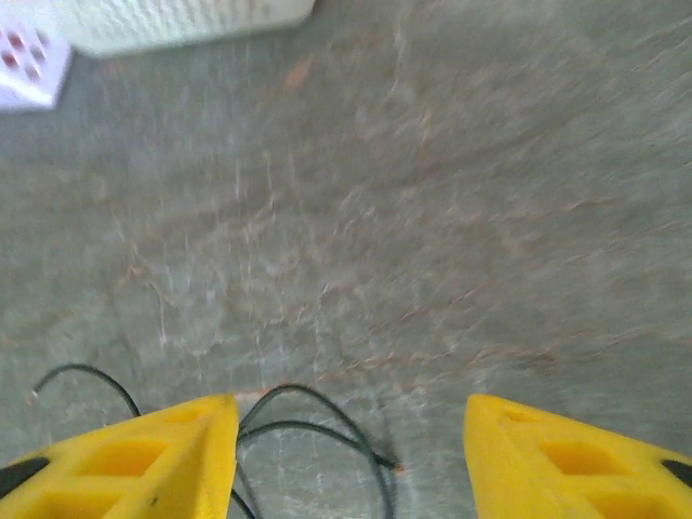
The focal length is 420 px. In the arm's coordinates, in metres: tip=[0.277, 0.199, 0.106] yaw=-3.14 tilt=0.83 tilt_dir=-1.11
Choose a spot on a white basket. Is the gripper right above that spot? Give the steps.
White basket: at (104, 27)
Where the gripper would land: (445, 395)
Error right in the image: about -0.185 m
Error up in the image: about 0.213 m
Image right, in the arm's axes = (cos(yaw), sin(yaw)) = (cos(-3.14), sin(-3.14)) = (-1.000, -0.002)
Image up, in the arm's axes = (-sin(yaw), cos(yaw)) = (0.002, -1.000)
Move = error right * image right + error up * image up = -0.185 * (-1.000, -0.002) + 0.213 * (0.002, -1.000) = (0.185, -0.213) m
Target = tip + move = (0.277, 0.199) + (0.185, -0.213) = (0.462, -0.014) m
Distance to move = sqrt(0.185^2 + (-0.213)^2) = 0.282 m
Lined up (within 0.02 m)? 0.282 >= 0.02, so no
